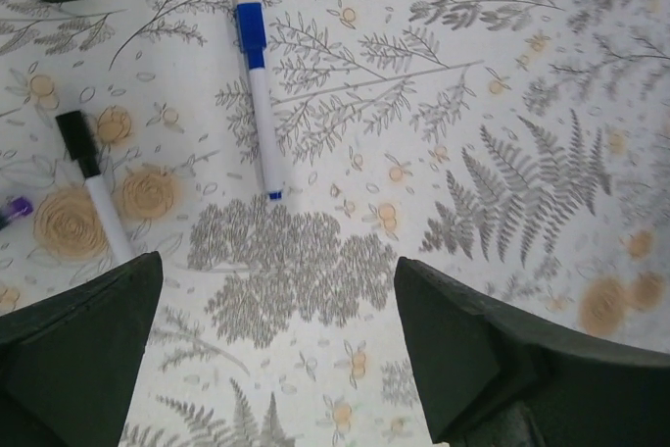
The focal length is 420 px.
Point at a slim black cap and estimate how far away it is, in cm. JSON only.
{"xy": [71, 121], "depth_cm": 20.4}
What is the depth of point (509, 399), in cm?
7.6
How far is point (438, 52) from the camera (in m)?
0.26
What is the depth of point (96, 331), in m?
0.10
